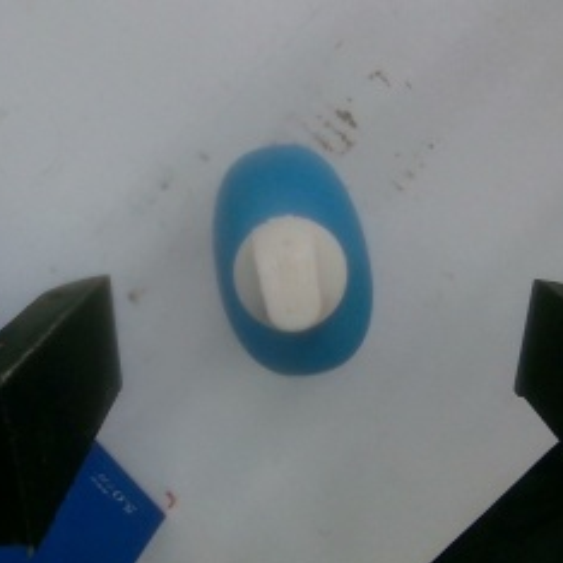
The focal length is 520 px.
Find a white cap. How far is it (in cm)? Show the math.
Position in the image: (289, 258)
Opposite edges: (289, 217), (289, 330)
Apparent span = 330 − 217 = 113 px
Actual span ≈ 3.2 cm
Depth = focal length × actual span ÷ apparent span = 520 × 3.2 ÷ 113 = 14.7 cm
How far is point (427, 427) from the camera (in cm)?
33.3
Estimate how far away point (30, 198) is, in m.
0.353
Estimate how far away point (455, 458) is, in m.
0.331
